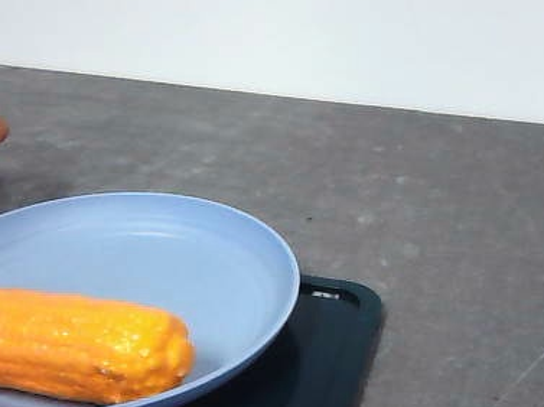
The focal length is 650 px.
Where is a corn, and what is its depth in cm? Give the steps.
Position in the image: (54, 344)
Opposite edges: (40, 392), (54, 294)
Size in pixels = sqrt((54 - 40)^2 + (392 - 294)^2) = 99 px
Actual size: about 4.4 cm
Distance from the camera = focal length * actual size / size in pixels = 650 * 4.4 / 99 = 28.9 cm
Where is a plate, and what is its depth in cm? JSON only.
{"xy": [195, 257], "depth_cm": 39.8}
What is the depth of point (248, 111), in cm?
68.5
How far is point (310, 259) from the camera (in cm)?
43.3
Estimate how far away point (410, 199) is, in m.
0.519
